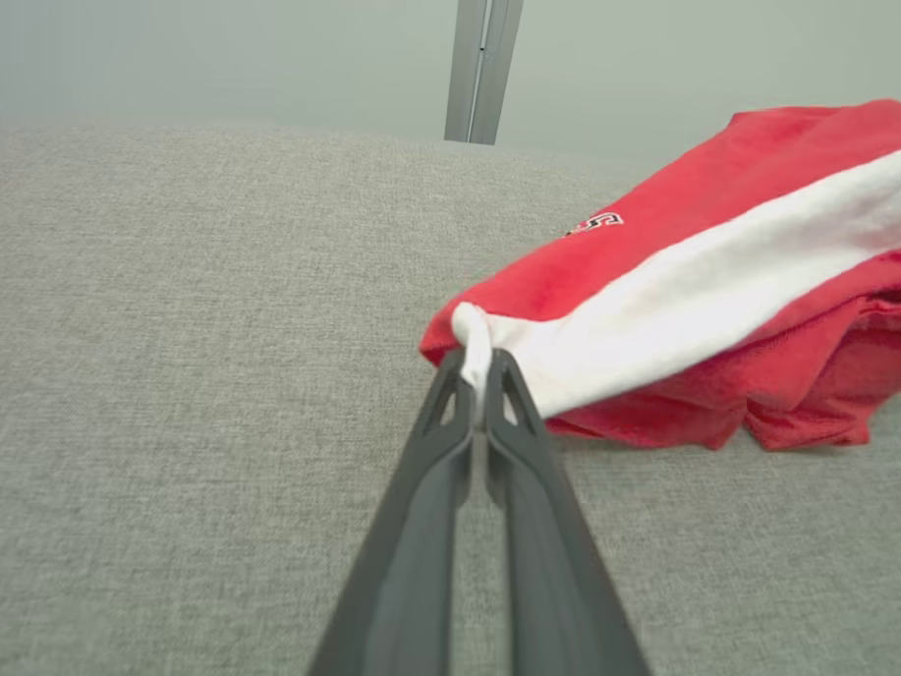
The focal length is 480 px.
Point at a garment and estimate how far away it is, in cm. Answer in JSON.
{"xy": [780, 288], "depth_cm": 14.2}
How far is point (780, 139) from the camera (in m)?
0.175
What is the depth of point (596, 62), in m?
0.602
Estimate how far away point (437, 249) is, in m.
0.231
